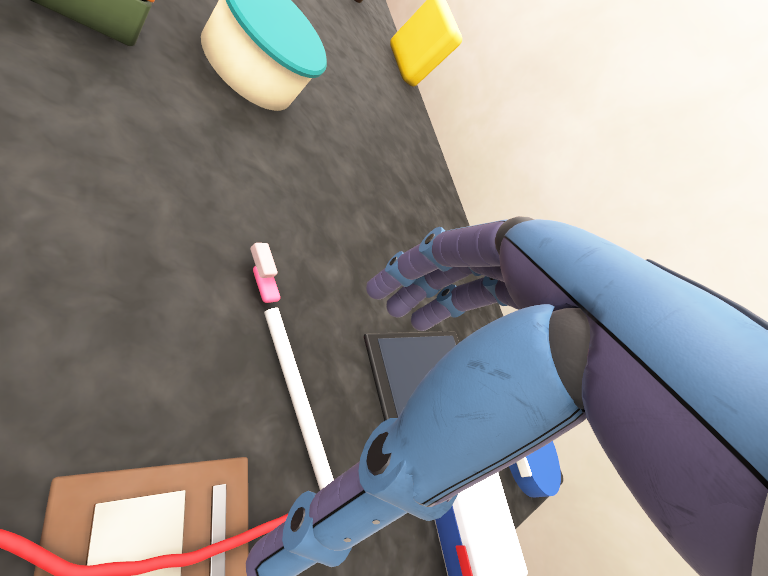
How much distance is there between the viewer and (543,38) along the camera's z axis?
162.4cm

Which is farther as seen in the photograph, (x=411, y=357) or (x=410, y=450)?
(x=411, y=357)

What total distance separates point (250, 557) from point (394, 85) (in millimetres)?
1074

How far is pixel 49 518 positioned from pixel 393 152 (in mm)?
777

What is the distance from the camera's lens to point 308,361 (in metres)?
0.452

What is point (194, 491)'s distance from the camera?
0.311 metres

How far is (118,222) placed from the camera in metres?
0.360

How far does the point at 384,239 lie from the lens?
67.4 centimetres

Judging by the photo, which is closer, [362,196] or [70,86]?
[70,86]

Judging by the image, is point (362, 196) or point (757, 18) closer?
point (362, 196)

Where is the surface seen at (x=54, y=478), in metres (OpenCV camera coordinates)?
(-0.221, 0.128, 0.258)

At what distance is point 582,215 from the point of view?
1474 mm

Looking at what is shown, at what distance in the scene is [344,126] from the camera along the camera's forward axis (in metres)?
0.732

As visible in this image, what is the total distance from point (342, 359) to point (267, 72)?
404mm

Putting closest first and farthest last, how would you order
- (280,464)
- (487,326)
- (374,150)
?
(487,326), (280,464), (374,150)

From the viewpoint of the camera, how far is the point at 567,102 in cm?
154.0

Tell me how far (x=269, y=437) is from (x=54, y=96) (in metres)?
0.385

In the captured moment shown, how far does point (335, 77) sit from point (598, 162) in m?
1.125

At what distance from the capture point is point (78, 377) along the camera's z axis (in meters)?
0.292

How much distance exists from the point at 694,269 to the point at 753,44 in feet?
2.315

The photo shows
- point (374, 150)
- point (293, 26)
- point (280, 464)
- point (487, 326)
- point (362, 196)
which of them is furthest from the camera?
point (374, 150)

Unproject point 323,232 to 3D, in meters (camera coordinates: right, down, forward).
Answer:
(-0.089, -0.081, 0.564)

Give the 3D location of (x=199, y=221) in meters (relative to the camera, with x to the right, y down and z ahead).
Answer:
(-0.203, -0.073, 0.422)
